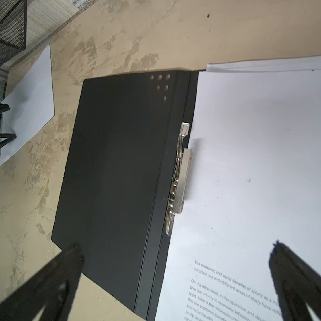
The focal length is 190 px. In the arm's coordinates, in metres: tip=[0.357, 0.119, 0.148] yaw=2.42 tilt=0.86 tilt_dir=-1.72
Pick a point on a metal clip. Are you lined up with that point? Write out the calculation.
Metal clip: at (180, 179)
Spot straight below the gripper: (241, 223)
Gap right in the image ≈ -0.060 m
Gap up in the image ≈ 0.043 m
Image right, in the arm's axes = (cos(yaw), sin(yaw)) = (cos(2.42), sin(2.42)) = (-0.751, 0.661)
Image up, in the arm's axes = (-sin(yaw), cos(yaw)) = (-0.661, -0.751)
Move = gap right × image right + gap up × image up = -0.060 × (-0.751, 0.661) + 0.043 × (-0.661, -0.751) = (0.017, -0.072) m
New position = tip + move = (0.357, 0.119) + (0.017, -0.072) = (0.374, 0.047) m
Distance to move = √(0.017² + (-0.072)²) = 0.074 m
Lined up (within 0.02 m)? 0.074 ≥ 0.02, so no
